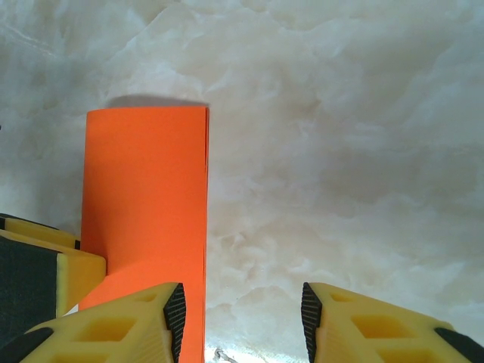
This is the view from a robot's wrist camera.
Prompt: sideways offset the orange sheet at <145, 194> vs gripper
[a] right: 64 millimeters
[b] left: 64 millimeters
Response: [b]

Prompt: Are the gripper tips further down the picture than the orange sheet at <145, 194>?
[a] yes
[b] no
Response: [a]

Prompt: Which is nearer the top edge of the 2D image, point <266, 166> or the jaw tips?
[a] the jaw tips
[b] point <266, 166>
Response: [b]

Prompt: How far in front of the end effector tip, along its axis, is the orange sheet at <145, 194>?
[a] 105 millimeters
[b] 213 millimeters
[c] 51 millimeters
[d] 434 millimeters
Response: [a]

